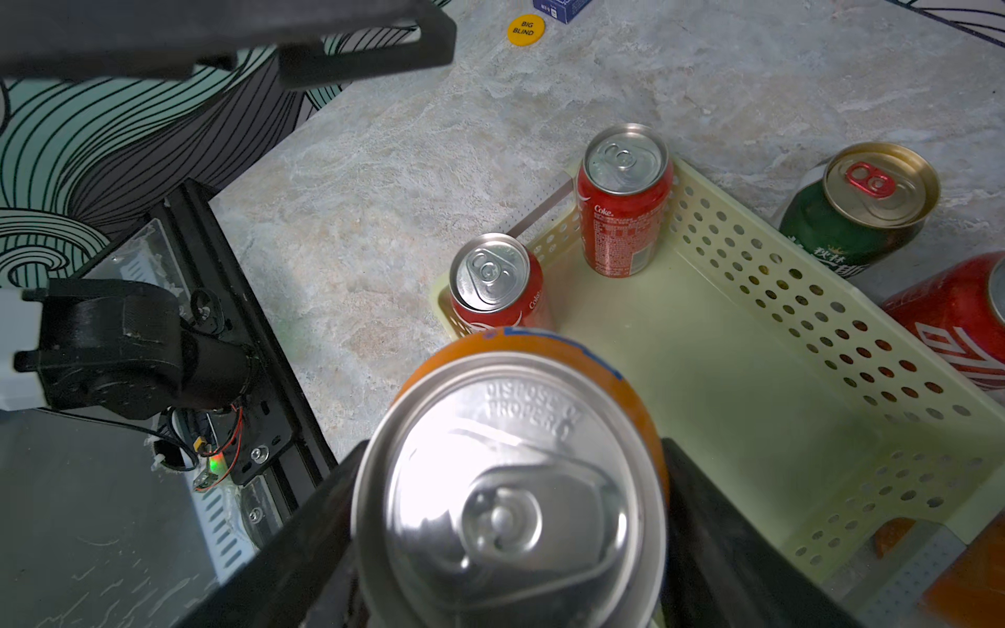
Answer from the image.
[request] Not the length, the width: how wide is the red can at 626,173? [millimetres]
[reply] 64
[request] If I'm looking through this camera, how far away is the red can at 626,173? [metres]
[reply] 0.244
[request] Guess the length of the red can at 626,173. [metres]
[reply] 0.117
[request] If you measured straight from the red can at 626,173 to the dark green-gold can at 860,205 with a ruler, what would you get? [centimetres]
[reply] 13.3
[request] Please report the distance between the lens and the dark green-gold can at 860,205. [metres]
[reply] 0.205
